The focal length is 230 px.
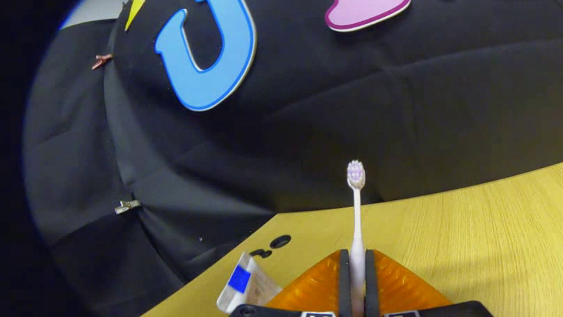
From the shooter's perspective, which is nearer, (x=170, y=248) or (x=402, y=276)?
(x=402, y=276)

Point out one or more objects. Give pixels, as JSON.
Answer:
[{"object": "toothbrush", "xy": [355, 212]}]

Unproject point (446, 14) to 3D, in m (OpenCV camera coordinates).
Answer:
(0.185, -0.211, 0.167)

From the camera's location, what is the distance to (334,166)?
1.307 ft

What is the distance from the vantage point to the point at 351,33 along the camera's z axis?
0.823 feet

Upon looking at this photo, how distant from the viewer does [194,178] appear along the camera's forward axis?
2.036 feet

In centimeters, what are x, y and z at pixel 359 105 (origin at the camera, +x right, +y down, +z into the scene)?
(11.2, -9.0, 30.7)

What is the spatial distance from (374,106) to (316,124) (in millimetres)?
106

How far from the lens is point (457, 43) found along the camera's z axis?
0.18 metres

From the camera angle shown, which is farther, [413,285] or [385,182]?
[385,182]

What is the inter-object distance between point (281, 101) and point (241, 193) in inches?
12.77

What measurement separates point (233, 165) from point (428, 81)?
17.71 inches

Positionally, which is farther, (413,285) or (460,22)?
(460,22)

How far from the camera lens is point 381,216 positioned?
1.130ft

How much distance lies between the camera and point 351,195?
0.42 metres

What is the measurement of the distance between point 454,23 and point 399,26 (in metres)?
0.07

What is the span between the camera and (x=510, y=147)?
19.9 centimetres

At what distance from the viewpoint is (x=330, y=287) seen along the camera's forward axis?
0.302 ft
